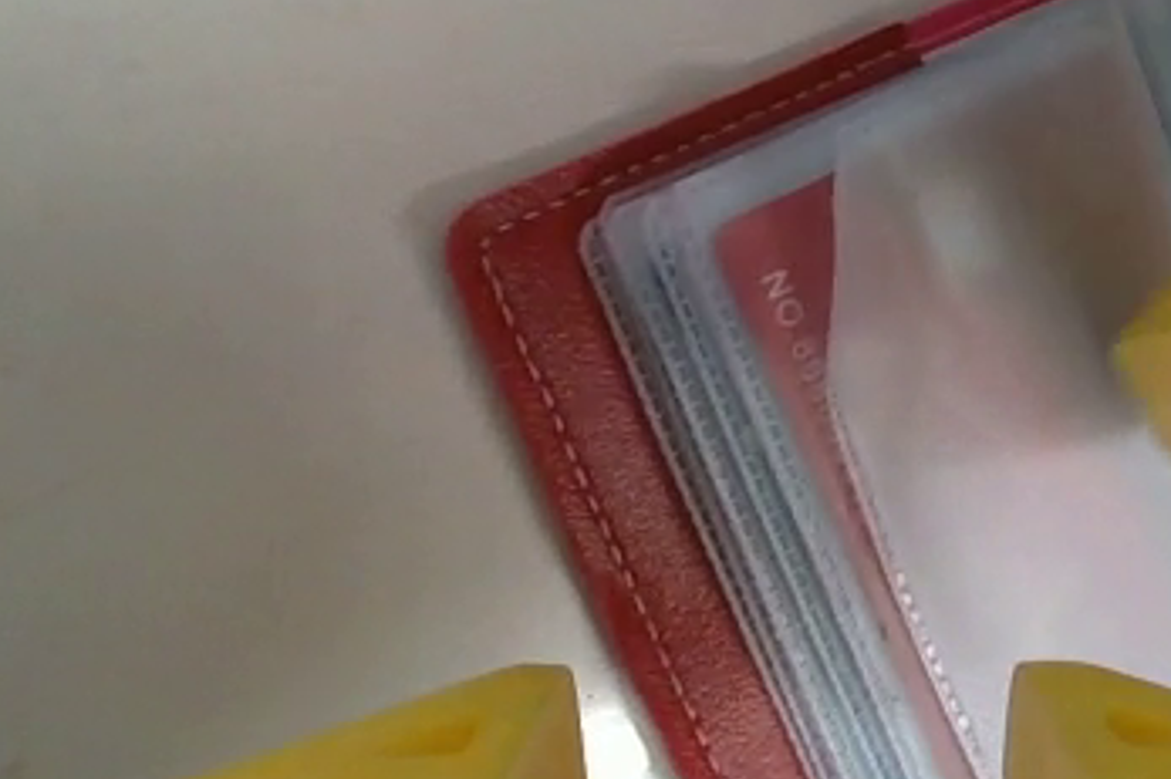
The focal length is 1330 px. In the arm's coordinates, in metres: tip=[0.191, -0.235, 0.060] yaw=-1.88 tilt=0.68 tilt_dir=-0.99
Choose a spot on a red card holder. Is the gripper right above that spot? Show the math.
Red card holder: at (534, 305)
Spot straight below the gripper: (586, 604)
Gap right in the image: about -0.007 m
Gap up in the image: about 0.030 m
Image right, in the arm's axes = (cos(yaw), sin(yaw)) = (cos(-1.88), sin(-1.88)) = (-0.304, -0.953)
Image up, in the arm's axes = (-sin(yaw), cos(yaw)) = (0.953, -0.304)
Move = gap right * image right + gap up * image up = -0.007 * (-0.304, -0.953) + 0.030 * (0.953, -0.304) = (0.031, -0.002) m
New position = tip + move = (0.191, -0.235) + (0.031, -0.002) = (0.222, -0.237) m
Length of the move = sqrt(0.031^2 + (-0.002)^2) = 0.031 m
Lined up (within 0.02 m)? 0.031 >= 0.02, so no
